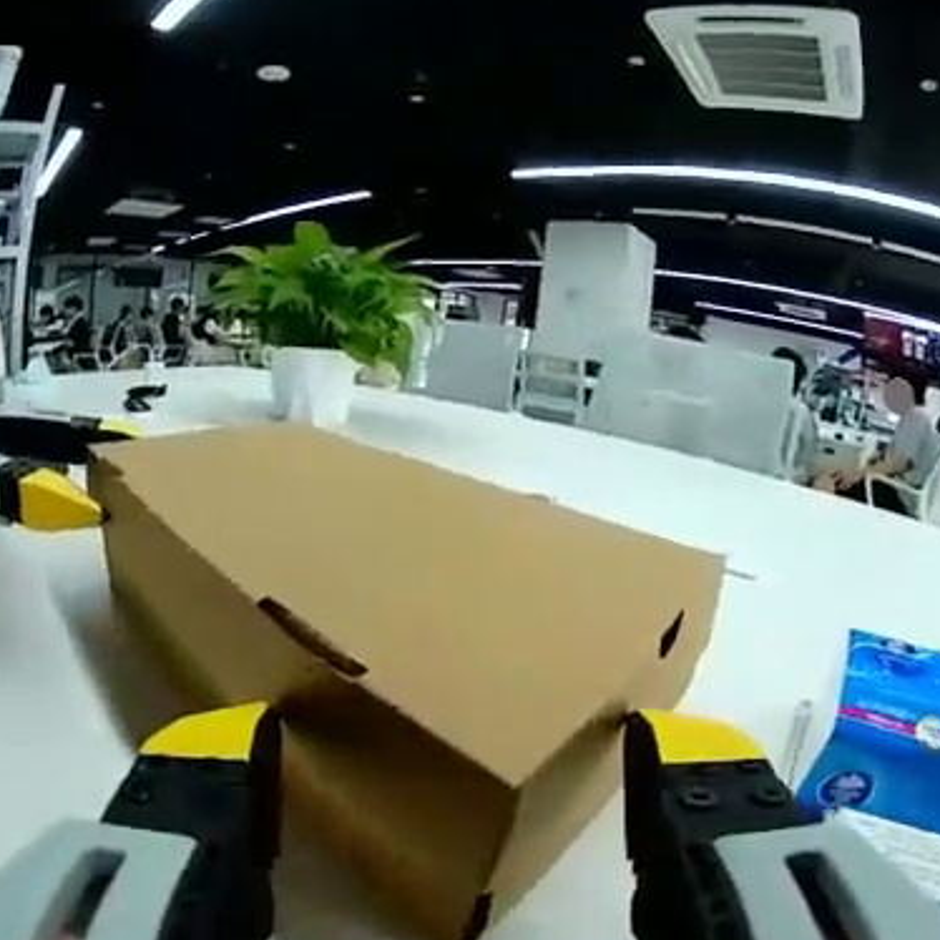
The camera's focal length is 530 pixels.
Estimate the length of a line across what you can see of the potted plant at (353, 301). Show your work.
True span ≈ 25.7 cm
Opposite edges: (266, 345), (408, 274)
Span in pixels = √((408 − 266)² + (345 − 274)²) = 159 px
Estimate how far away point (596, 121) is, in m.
2.916
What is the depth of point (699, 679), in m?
0.260
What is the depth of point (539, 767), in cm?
8.0
